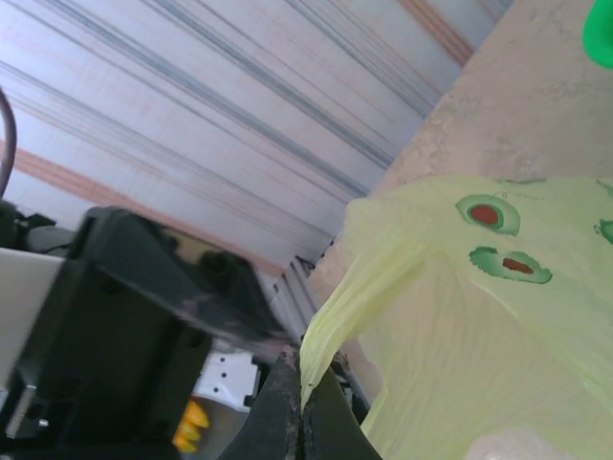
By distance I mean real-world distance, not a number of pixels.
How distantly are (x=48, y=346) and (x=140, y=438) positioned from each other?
0.062 meters

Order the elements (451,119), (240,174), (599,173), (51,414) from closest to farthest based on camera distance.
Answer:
(51,414), (599,173), (451,119), (240,174)

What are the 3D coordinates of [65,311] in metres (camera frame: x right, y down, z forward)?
(-0.083, 0.028, 0.140)

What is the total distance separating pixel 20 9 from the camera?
51.4 centimetres

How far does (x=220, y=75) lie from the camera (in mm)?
625

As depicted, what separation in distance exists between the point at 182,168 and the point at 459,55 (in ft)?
1.687

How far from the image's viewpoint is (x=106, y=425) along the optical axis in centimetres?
16.1

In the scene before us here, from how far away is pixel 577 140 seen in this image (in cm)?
45.7

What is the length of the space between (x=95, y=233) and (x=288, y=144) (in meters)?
0.584

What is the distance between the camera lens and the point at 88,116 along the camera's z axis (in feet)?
1.959

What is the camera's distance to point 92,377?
15.2 centimetres

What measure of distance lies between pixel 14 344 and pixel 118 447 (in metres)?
0.059

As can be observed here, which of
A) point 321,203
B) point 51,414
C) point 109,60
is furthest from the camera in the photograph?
point 321,203

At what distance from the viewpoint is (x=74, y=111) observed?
23.18 inches

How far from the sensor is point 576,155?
1.477 feet

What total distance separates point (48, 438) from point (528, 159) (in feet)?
1.725

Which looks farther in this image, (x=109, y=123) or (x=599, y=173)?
(x=109, y=123)

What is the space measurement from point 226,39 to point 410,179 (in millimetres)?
347

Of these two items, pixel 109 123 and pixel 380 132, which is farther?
pixel 380 132

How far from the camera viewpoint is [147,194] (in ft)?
2.229

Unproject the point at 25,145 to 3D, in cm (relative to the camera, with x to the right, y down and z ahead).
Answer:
(-41.1, -12.4, 59.1)

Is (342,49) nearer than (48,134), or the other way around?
(48,134)

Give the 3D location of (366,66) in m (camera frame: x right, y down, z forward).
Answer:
(0.099, -0.270, 0.684)
